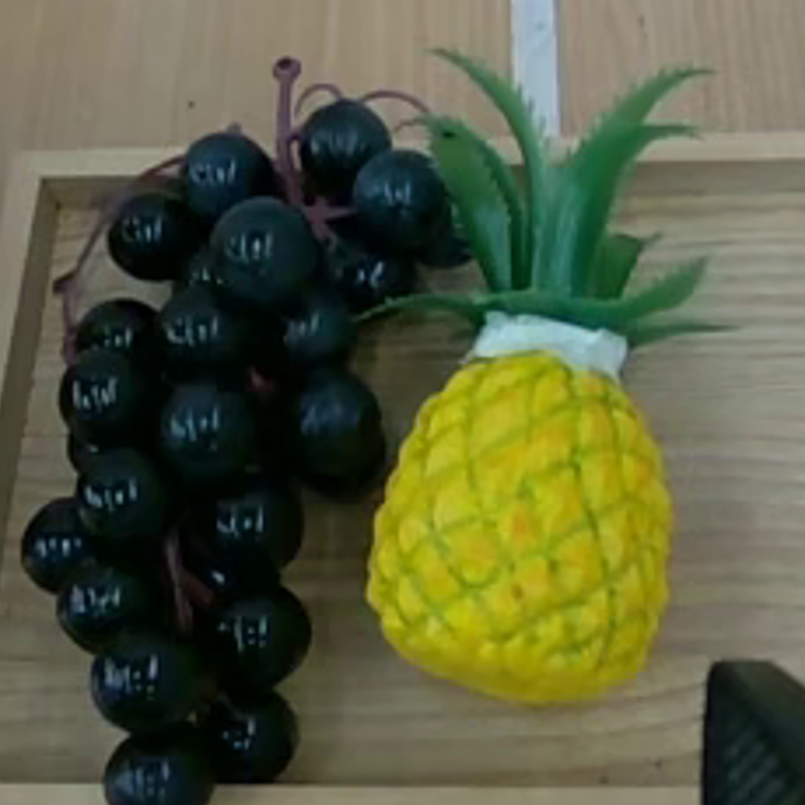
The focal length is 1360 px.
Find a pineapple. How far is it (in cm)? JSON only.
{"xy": [519, 561], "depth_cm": 24.0}
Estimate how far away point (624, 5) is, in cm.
37.6
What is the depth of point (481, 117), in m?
0.36
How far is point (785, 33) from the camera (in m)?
0.37
